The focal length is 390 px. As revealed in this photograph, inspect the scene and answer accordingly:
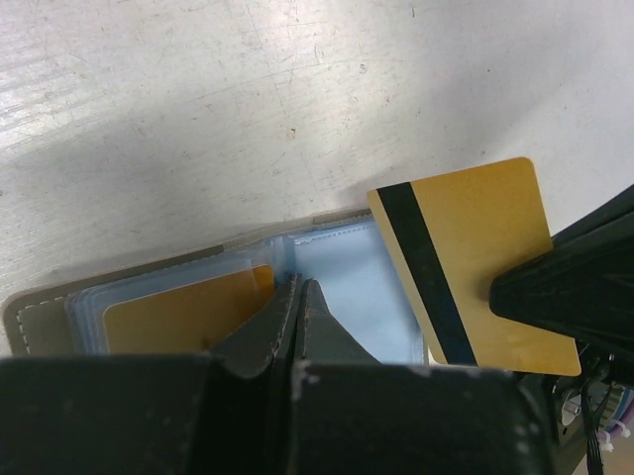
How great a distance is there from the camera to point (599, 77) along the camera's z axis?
0.261m

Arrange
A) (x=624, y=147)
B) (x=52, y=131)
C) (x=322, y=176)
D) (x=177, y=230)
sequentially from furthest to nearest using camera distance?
(x=624, y=147)
(x=322, y=176)
(x=177, y=230)
(x=52, y=131)

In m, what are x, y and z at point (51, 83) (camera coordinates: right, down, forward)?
(-0.071, -0.043, 0.104)

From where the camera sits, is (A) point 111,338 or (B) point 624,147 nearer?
(A) point 111,338

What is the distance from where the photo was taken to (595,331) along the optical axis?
4.43 inches

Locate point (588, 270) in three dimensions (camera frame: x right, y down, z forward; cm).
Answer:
(7.4, 0.8, 10.5)

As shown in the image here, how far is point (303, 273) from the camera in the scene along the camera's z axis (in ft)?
0.497

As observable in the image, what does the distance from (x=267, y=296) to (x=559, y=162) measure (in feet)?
0.716

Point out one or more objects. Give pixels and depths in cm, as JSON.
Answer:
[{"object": "striped credit card", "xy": [466, 262], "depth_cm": 13.1}]

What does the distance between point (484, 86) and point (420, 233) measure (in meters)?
0.114

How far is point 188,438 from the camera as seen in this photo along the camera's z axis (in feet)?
0.105

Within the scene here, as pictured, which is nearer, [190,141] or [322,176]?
[190,141]

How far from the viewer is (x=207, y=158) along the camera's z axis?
0.130m

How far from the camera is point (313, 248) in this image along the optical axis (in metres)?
0.150

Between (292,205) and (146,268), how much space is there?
0.057m

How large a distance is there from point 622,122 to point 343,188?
0.863 feet

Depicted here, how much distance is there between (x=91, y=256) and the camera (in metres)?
0.116

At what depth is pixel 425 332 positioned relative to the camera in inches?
6.22
